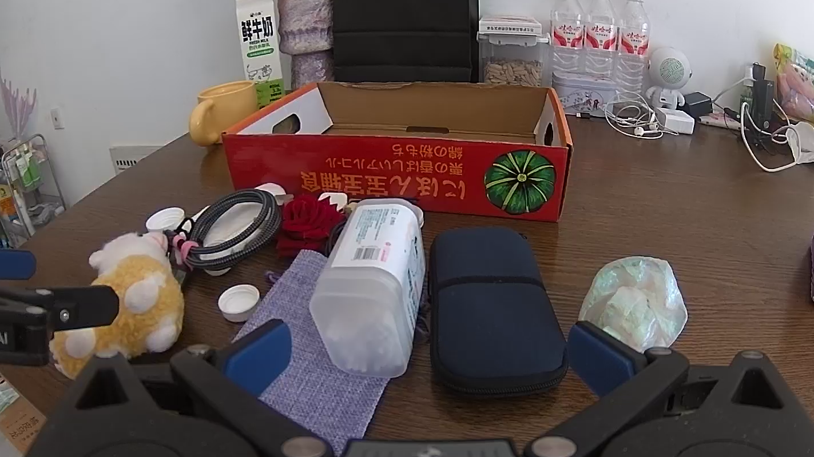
Does the dark blue case measure less than 0.03 m from side to side?
A) Yes B) No
B
What is the depth value of the translucent plastic bottle seen at column 635, row 23?
A) 1.146 m B) 0.639 m
B
